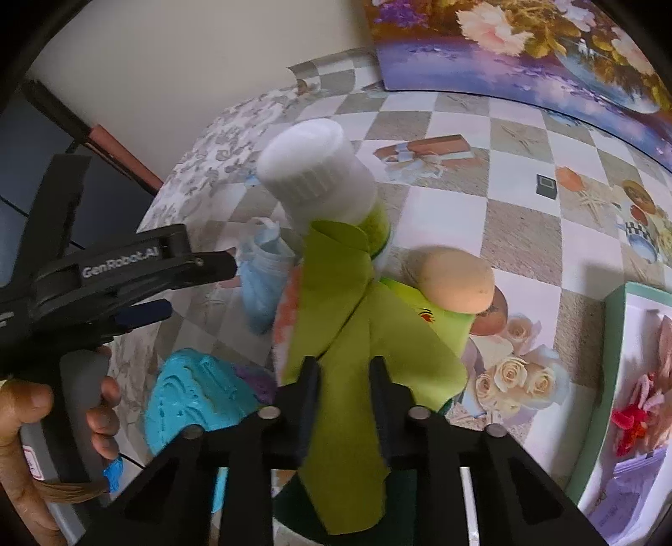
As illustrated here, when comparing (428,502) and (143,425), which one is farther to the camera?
(143,425)

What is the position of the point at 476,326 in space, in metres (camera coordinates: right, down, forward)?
(0.086, 0.019, 0.147)

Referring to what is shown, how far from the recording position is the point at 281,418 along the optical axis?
0.248ft

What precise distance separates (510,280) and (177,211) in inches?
18.18

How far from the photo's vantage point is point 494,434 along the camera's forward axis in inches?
2.37

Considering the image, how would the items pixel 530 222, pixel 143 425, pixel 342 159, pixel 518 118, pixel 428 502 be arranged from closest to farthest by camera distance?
pixel 428 502 → pixel 342 159 → pixel 530 222 → pixel 518 118 → pixel 143 425

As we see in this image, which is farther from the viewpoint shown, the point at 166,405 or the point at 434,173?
the point at 434,173

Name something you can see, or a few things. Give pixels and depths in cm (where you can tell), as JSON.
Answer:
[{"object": "open box", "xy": [622, 378]}, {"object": "lime-green plush toy", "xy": [420, 319], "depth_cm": 13.4}, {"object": "white bottle", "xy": [324, 176], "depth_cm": 10.7}, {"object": "beige snout", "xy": [458, 277], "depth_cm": 14.0}]

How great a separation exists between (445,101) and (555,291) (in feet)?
0.798

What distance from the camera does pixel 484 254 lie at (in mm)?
159

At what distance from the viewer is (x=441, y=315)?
134 mm

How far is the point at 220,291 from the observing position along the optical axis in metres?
0.242

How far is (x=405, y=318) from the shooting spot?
135mm

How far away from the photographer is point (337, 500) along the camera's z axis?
0.258 feet

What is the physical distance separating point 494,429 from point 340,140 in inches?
5.10

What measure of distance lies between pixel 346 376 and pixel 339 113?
0.320 m

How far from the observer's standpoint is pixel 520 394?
12.2cm

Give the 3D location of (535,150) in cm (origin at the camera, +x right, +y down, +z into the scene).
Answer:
(18.4, -13.8, 16.2)
